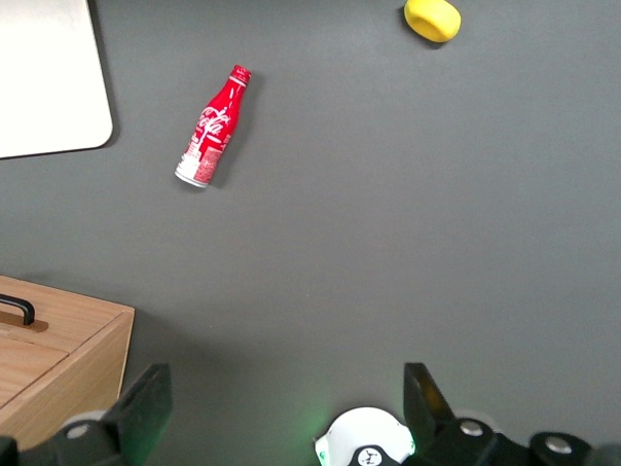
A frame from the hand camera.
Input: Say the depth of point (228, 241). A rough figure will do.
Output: 66cm, roughly.
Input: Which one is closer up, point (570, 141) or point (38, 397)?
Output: Point (38, 397), by the look of it.
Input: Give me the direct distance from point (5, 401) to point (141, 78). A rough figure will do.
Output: Estimated: 46cm.
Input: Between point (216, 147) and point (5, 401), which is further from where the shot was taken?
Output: My answer is point (216, 147).
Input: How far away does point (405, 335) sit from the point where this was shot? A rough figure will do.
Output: The camera is 69cm from point (405, 335).
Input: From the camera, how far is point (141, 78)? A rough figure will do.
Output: About 61cm.
